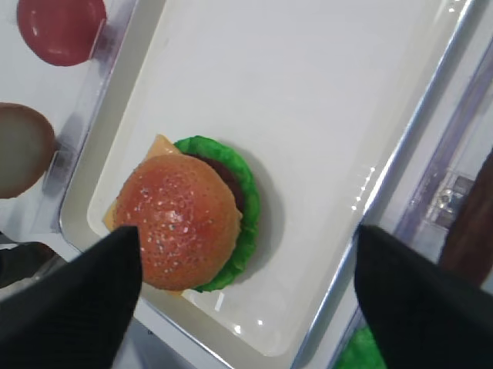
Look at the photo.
* **camera range to the lettuce leaf located at (202, 146):** 29.4 cm
* **TCP lateral offset to the lettuce leaf located at (202, 146):** left by 3.4 cm
* **the bun located at (180, 205) horizontal side vs hand:** left
